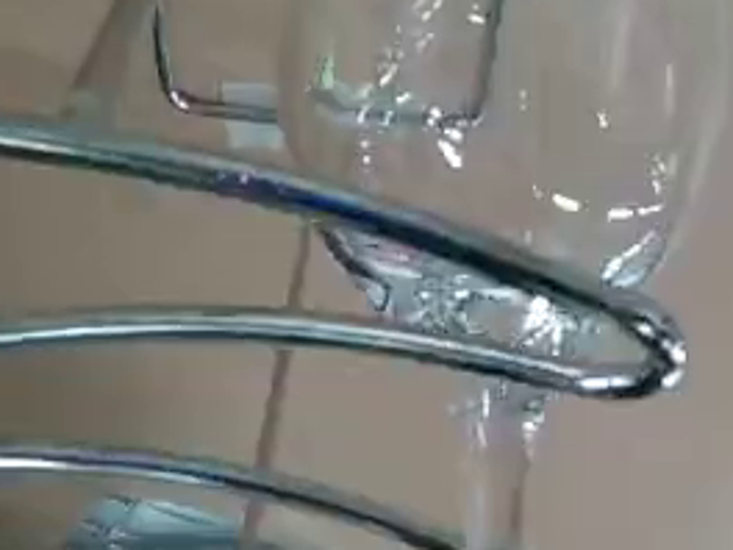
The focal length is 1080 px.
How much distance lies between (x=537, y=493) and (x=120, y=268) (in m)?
0.272

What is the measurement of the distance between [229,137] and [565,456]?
27.1 centimetres

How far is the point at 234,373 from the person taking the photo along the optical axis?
1.834 ft

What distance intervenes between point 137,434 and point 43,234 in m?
0.157

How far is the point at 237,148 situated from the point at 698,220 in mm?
191

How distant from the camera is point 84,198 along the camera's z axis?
18.68 inches

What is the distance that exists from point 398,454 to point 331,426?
0.043m

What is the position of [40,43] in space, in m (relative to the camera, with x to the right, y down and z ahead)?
(-0.114, -0.083, 0.415)

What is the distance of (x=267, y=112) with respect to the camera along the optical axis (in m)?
0.425

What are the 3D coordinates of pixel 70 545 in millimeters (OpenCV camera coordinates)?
(-184, 173, 716)

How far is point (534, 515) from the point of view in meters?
0.645

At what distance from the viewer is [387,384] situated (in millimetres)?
555

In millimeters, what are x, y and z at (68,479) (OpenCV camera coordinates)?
(-168, 119, 654)

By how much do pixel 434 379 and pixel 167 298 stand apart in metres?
0.134

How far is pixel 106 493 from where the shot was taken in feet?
2.181

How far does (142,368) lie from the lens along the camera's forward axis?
564 mm

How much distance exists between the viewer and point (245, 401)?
578mm

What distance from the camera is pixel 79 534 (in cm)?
70.7
